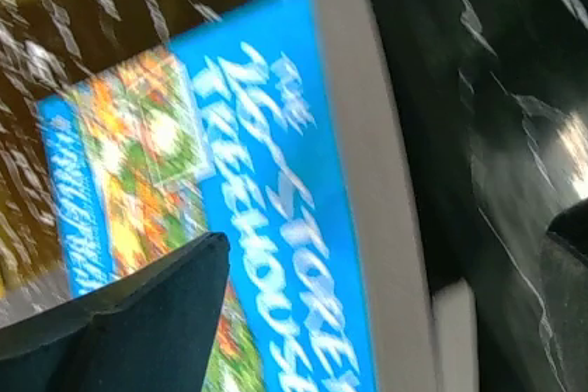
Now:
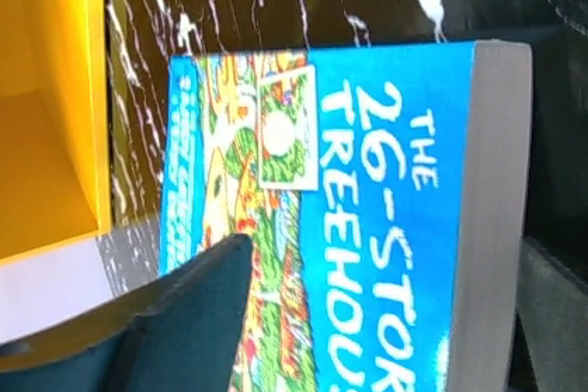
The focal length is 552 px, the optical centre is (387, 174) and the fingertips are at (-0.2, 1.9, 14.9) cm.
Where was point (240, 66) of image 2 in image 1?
[109, 85]
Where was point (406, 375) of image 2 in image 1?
[333, 304]
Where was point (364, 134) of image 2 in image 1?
[236, 105]
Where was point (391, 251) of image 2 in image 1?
[292, 198]
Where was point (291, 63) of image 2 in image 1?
[155, 62]
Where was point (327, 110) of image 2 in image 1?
[199, 92]
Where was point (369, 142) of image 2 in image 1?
[243, 110]
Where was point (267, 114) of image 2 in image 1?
[149, 121]
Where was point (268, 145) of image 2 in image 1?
[157, 148]
